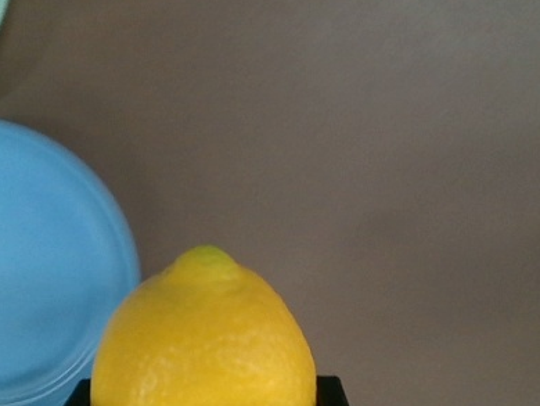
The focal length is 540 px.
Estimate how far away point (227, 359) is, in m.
0.130
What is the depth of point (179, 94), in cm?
32.3
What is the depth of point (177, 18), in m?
0.319
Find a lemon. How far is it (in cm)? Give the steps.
Position in the image: (202, 385)
Opposite edges: (92, 390), (315, 390)
Size in pixels = 315 - 92 = 223 px
Real size ≈ 5.7 cm
Distance = focal length · real size / size in pixels = 540 · 5.7 / 223 = 13.8 cm
